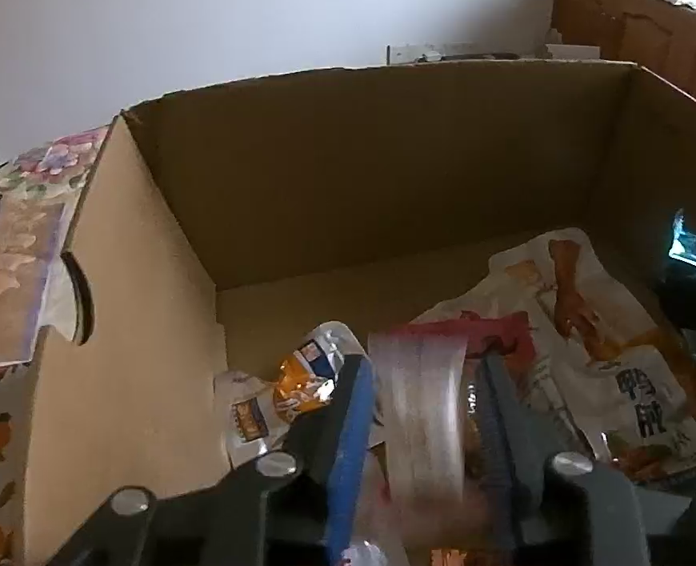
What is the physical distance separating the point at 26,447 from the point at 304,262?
215 millimetres

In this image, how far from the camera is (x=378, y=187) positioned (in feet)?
0.89

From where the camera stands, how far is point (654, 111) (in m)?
0.24

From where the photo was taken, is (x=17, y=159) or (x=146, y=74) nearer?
(x=17, y=159)

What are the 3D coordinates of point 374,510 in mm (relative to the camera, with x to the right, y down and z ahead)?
(8, 92, 185)

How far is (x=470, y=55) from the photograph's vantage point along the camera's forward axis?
73.51 inches

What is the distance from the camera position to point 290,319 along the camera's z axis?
0.28m

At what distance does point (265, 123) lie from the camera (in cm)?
23.0

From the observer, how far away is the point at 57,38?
140.5cm

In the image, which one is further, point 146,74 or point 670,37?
point 146,74

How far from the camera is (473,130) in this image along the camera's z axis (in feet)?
0.84

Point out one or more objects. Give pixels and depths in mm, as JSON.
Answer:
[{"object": "open cardboard box", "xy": [397, 161], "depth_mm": 260}, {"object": "white snack packet", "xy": [422, 419], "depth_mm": 109}]

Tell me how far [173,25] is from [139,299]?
1.72 metres

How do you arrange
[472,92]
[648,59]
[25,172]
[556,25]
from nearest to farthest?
[472,92] < [25,172] < [648,59] < [556,25]

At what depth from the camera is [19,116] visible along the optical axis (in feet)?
5.08

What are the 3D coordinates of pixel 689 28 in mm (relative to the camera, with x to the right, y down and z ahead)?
(1053, -801, 1118)

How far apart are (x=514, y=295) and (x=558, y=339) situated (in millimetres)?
36

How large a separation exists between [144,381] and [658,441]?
0.20 meters
